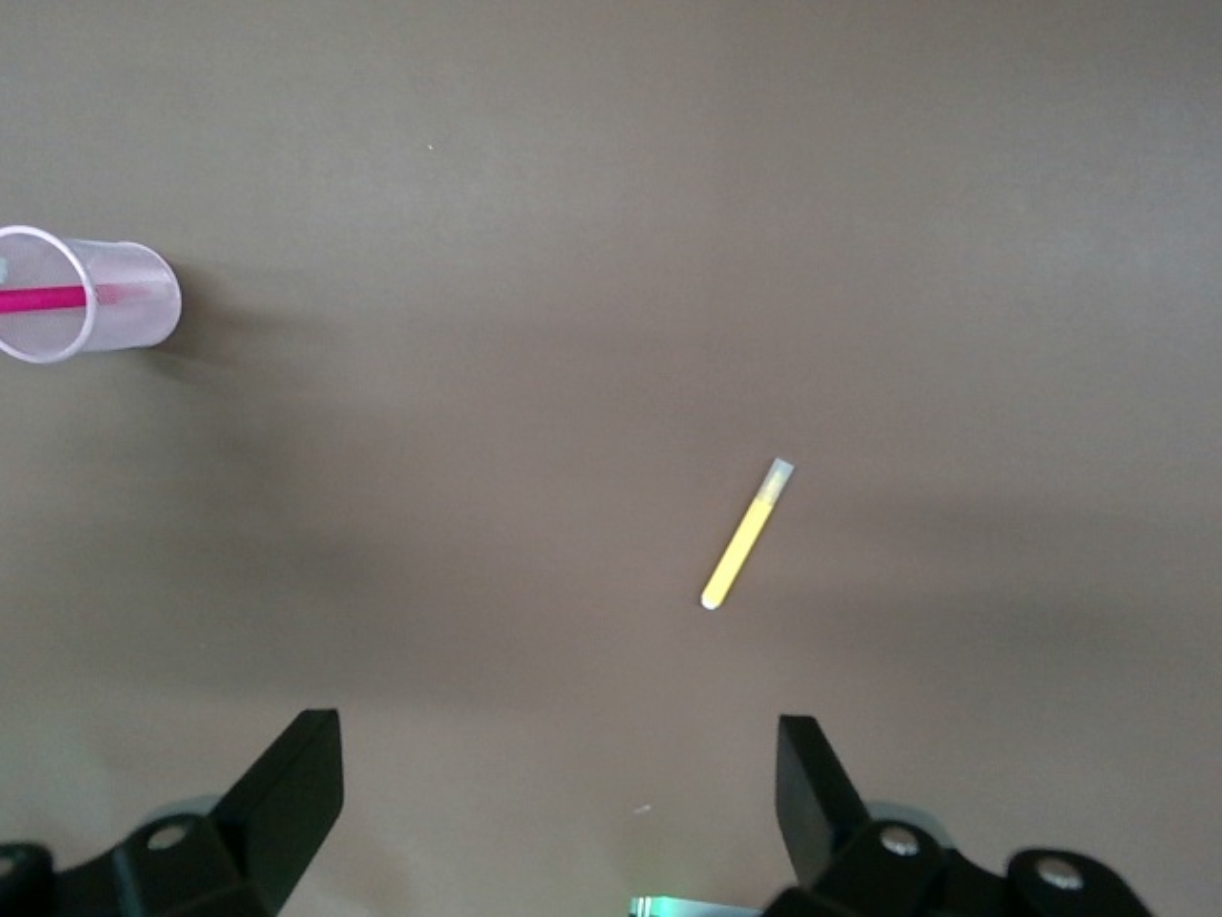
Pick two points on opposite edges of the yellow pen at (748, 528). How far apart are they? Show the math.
Actual span ≈ 13.0 cm
Opposite edges: (708, 606), (784, 461)
Apparent span = √((784 - 708)² + (606 - 461)²) = 164 px
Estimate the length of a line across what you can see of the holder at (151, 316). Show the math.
Actual span ≈ 7.9 cm
Opposite edges: (91, 241), (91, 352)
Apparent span = 352 - 241 = 111 px
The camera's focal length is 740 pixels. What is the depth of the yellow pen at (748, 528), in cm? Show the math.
Distance = focal length · actual span / apparent span = 740 · 13.0 / 164 = 58.7 cm
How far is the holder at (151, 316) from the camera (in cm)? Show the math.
Distance = focal length · actual span / apparent span = 740 · 7.9 / 111 = 52.7 cm
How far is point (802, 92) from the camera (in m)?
0.51
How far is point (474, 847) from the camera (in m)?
0.66
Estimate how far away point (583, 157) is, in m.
0.53
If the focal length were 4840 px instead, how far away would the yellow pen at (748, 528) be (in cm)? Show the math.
Distance = focal length · actual span / apparent span = 4840 · 13.0 / 164 = 383.7 cm
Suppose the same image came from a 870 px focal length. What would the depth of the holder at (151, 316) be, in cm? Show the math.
Distance = focal length · actual span / apparent span = 870 · 7.9 / 111 = 61.9 cm
